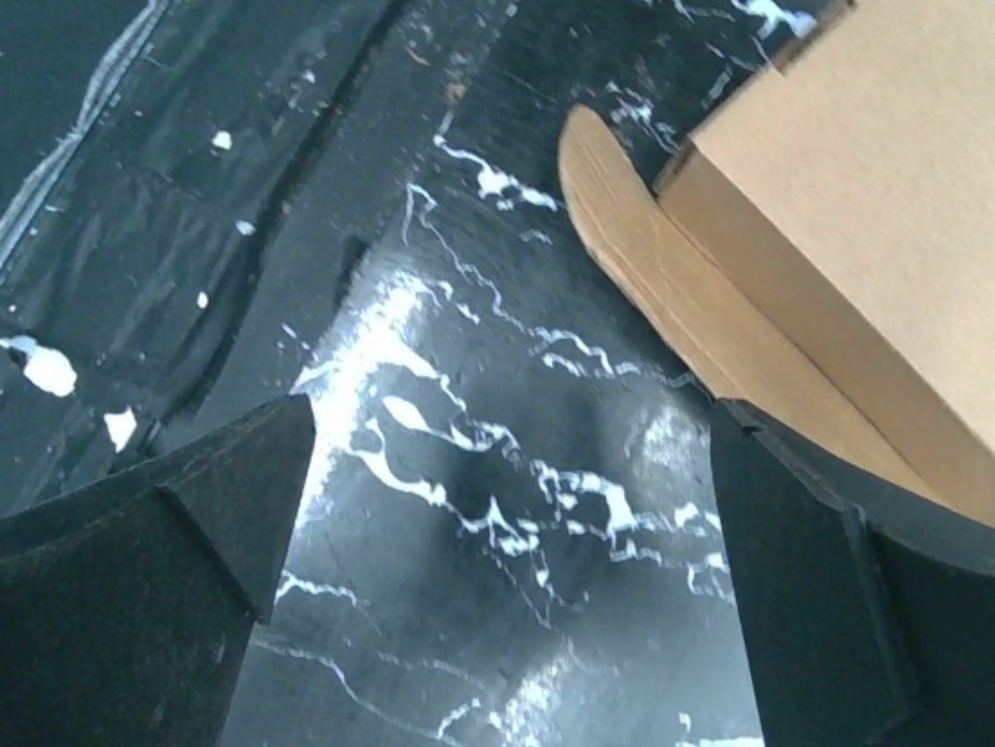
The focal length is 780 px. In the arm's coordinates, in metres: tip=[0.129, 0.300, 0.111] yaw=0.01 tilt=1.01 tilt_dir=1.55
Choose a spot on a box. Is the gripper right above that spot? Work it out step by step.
Box: pixel (923, 261)
Spot straight below the gripper: (503, 421)
Gap right in the image ≈ 0.108 m
Gap up in the image ≈ 0.039 m
Image right, in the arm's axes = (cos(yaw), sin(yaw)) = (cos(0.01), sin(0.01)) = (1.000, 0.010)
Image up, in the arm's axes = (-sin(yaw), cos(yaw)) = (-0.010, 1.000)
Move = gap right * image right + gap up * image up = 0.108 * (1.000, 0.010) + 0.039 * (-0.010, 1.000) = (0.108, 0.040) m
Target = tip + move = (0.129, 0.300) + (0.108, 0.040) = (0.237, 0.340) m
Length of the move = sqrt(0.108^2 + 0.040^2) = 0.115 m
Lined up (within 0.02 m)? 0.115 >= 0.02, so no
